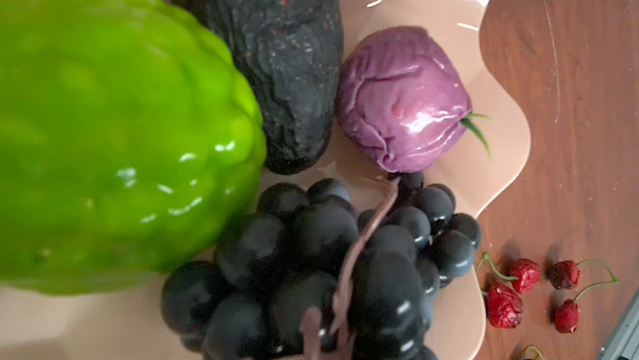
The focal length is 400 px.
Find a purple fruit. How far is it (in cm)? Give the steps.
Pixel: (399, 95)
Edges: (356, 47), (446, 153)
Size in the image = sqrt((446 - 356)^2 + (153 - 47)^2) = 139 px
Real size: about 5.6 cm
Depth = focal length * real size / size in the image = 400 * 5.6 / 139 = 16.1 cm
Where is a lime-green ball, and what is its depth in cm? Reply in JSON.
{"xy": [72, 131], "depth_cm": 8.1}
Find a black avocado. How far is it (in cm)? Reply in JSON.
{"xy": [262, 27], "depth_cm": 12.3}
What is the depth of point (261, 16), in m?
0.123
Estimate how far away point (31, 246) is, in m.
0.083
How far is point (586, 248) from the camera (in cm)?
43.2
